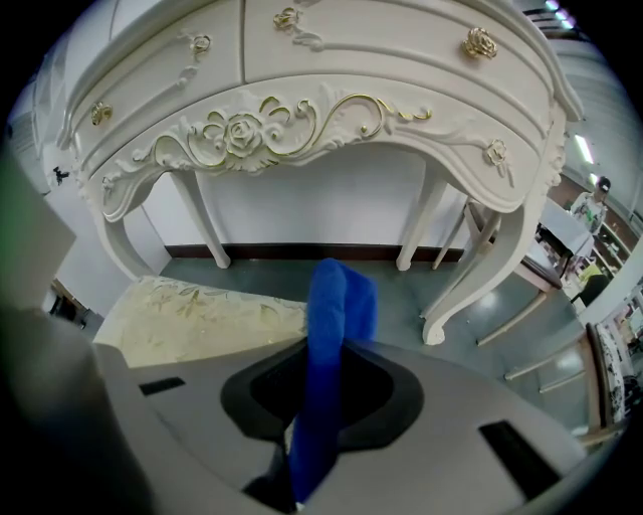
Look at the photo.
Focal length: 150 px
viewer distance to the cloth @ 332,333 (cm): 9.6
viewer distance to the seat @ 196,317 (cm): 11.4
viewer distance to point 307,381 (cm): 8.6
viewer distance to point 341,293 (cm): 11.2
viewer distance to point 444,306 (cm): 36.4
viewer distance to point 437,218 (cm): 61.2
